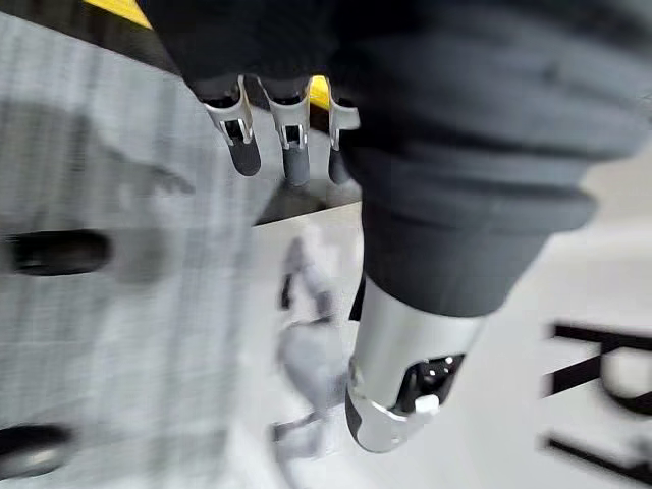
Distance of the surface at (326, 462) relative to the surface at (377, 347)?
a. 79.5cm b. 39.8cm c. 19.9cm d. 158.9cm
b.
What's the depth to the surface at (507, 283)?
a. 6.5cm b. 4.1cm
a.
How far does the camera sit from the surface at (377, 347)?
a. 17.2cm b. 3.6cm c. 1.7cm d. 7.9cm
d.
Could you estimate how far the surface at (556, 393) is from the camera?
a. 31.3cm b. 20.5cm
b.
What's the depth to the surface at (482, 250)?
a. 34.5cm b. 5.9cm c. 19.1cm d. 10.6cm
b.
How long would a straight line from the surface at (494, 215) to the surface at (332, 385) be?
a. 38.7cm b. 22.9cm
a.
